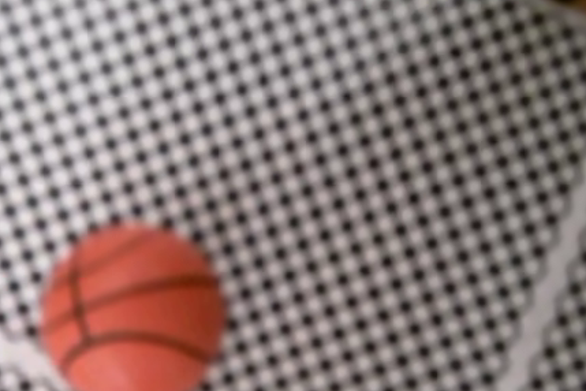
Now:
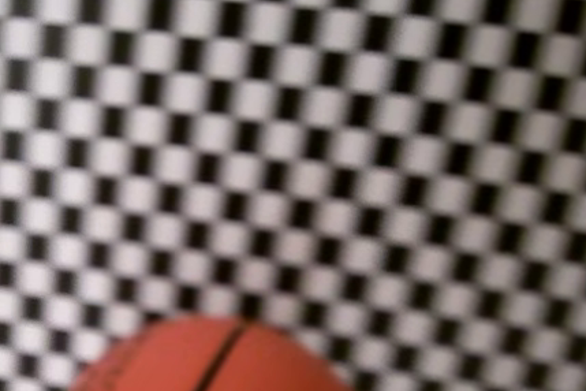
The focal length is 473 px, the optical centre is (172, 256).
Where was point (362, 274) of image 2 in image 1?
[233, 241]
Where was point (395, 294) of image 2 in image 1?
[247, 257]
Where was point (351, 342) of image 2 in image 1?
[220, 277]
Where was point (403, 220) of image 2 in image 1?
[258, 219]
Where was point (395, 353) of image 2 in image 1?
[240, 290]
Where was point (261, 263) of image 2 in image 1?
[185, 220]
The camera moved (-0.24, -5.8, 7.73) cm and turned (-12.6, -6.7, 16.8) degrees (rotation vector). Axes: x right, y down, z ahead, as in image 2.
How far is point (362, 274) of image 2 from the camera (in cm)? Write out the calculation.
Match in image 1: (233, 241)
Lens distortion: small
Without the rotation = (233, 241) rotated by (12.6, 6.7, -16.8) degrees = (270, 108)
Parallax in y = 108 − 274 = -166 px
Pixels from centre = 108 − 256 = -148 px
Depth = (focal length × move down − pixels from centre × move ahead) ÷ parallax = (473 × (-5.8) − (-148) × 7.73) ÷ (-166) = (-2743.4 − (-1144.04)) ÷ (-166) = -1599.36 ÷ (-166) = 9.6 cm
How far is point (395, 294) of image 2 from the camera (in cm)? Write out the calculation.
Match in image 1: (247, 257)
Lens distortion: small
Without the rotation = (247, 257) rotated by (12.6, 6.7, -16.8) degrees = (289, 120)
Parallax in y = 120 − 294 = -174 px
Pixels from centre = 120 − 256 = -136 px
Depth = (focal length × move down − pixels from centre × move ahead) ÷ parallax = (473 × (-5.8) − (-136) × 7.73) ÷ (-174) = (-2743.4 − (-1051.28)) ÷ (-174) = -1692.12 ÷ (-174) = 9.7 cm
